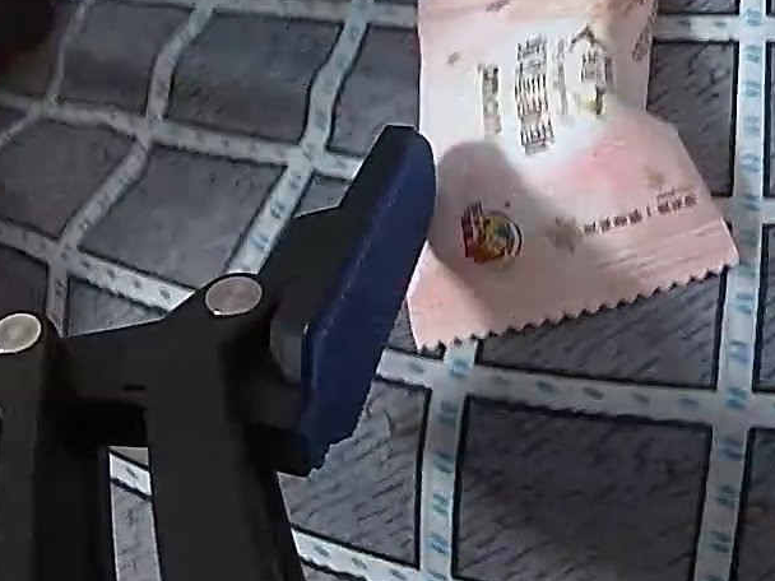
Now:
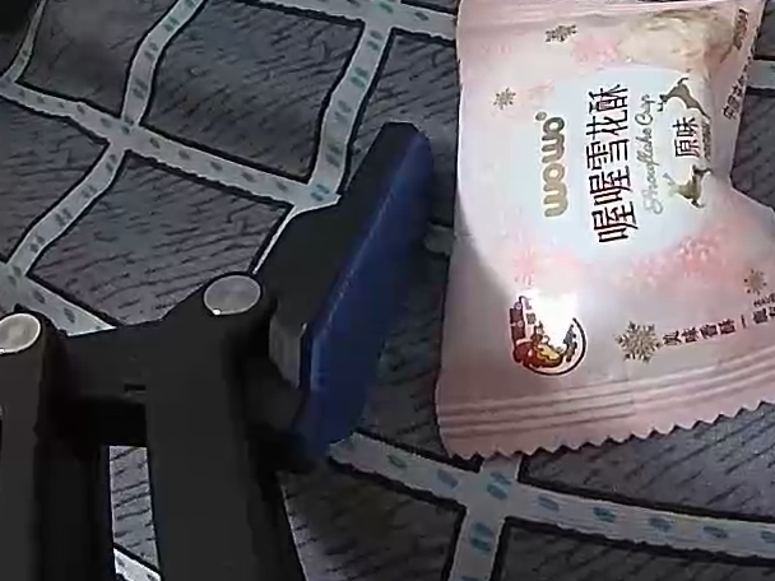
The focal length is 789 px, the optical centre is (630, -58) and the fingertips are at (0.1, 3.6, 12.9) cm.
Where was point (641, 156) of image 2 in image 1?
[556, 84]
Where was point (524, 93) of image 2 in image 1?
[468, 52]
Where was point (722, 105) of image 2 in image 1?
[628, 48]
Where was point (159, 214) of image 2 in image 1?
[182, 187]
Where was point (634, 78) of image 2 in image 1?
[552, 29]
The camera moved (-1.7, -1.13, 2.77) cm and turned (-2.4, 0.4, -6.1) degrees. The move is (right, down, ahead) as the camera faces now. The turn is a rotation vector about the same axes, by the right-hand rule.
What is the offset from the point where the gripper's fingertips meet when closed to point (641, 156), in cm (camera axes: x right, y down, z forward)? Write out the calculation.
In image 1: (556, 84)
Lens distortion: small
Without the rotation = (556, 84) rotated by (2.4, -0.4, 6.1) degrees = (538, 41)
Shift in y = 41 - 156 = -115 px
Pixels from centre = 41 - (-58) = 99 px
Depth = (focal length * move down - pixels from centre * move ahead) / shift = (789 * (-1.13) - 99 * 2.77) / (-115) = (-891.57 - 274.23) / (-115) = -1165.8 / (-115) = 10.1 cm
Right of the camera = (x - centre x) * depth / focal length = (641 - 630) * 10.1 / 789 = 0.1 cm
Down from the camera = (y - centre y) * depth / focal length = (156 - (-58)) * 10.1 / 789 = 2.7 cm
Offset = (right, down, depth) - fingertips = (0.1, 2.7, 10.1) - (0.1, 3.6, 12.9) = (0.0, -0.9, -2.8) cm
Would closing now pinch that exact spot? maybe
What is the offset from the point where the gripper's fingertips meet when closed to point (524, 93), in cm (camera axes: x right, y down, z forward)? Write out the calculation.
In image 1: (468, 52)
Lens distortion: small
Without the rotation = (468, 52) rotated by (2.4, -0.4, 6.1) degrees = (454, 1)
Shift in y = 1 - 93 = -92 px
Pixels from centre = 1 - (-58) = 59 px
Depth = (focal length * move down - pixels from centre * move ahead) / shift = (789 * (-1.13) - 59 * 2.77) / (-92) = (-891.57 - 163.43) / (-92) = -1055 / (-92) = 11.5 cm
Right of the camera = (x - centre x) * depth / focal length = (524 - 630) * 11.5 / 789 = -1.5 cm
Down from the camera = (y - centre y) * depth / focal length = (93 - (-58)) * 11.5 / 789 = 2.2 cm
Offset = (right, down, depth) - fingertips = (-1.5, 2.2, 11.5) - (0.1, 3.6, 12.9) = (-1.6, -1.4, -1.4) cm
Would closing now pinch that exact spot? maybe
